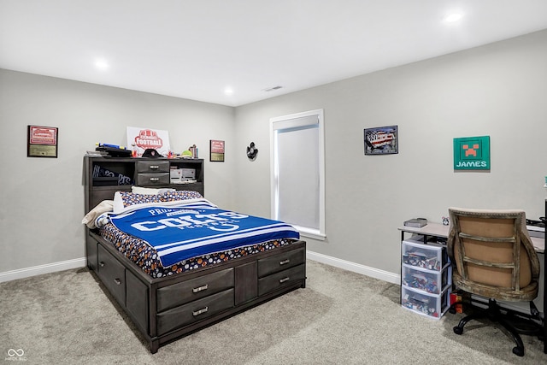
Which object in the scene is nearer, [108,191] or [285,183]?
[108,191]

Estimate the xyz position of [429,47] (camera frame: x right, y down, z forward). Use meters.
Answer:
(1.51, -1.31, 2.84)

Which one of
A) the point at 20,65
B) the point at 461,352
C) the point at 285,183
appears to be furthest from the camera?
the point at 285,183

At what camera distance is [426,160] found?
3.16 m

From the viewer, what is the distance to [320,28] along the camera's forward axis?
2.48 metres

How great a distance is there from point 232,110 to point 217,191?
1563 millimetres

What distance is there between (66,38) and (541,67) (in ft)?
13.6

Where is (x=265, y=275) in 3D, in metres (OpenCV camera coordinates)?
(-0.08, 0.90, 2.85)

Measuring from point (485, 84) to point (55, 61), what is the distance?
4.43 m

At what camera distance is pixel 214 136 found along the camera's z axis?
5297 millimetres

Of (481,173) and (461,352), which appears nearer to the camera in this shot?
(461,352)

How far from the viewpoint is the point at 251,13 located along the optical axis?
2.23 metres

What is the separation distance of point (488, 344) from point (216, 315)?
2.12m

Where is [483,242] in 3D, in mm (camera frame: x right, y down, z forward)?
(1555, 443, 2176)

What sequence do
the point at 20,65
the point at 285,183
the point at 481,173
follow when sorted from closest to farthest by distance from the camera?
1. the point at 481,173
2. the point at 20,65
3. the point at 285,183

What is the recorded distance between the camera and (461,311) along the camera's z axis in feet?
8.86

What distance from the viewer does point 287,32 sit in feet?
8.39

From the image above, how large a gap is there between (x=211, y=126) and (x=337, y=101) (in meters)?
2.36

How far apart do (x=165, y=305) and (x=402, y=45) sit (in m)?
3.09

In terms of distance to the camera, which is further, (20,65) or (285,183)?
(285,183)

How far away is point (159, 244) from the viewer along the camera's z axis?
2281 mm

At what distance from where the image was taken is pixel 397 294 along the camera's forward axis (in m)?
3.09

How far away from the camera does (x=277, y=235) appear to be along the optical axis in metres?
3.01
